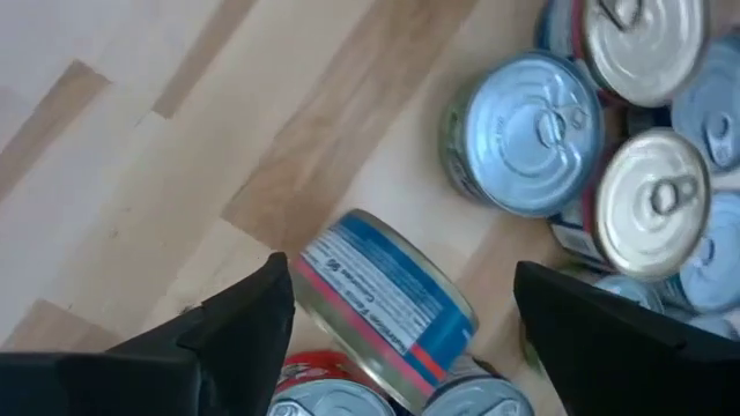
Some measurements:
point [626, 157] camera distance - 21 centimetres
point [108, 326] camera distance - 18 centimetres
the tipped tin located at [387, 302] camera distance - 13 centimetres
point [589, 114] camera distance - 21 centimetres
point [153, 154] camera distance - 18 centimetres
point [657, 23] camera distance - 20 centimetres
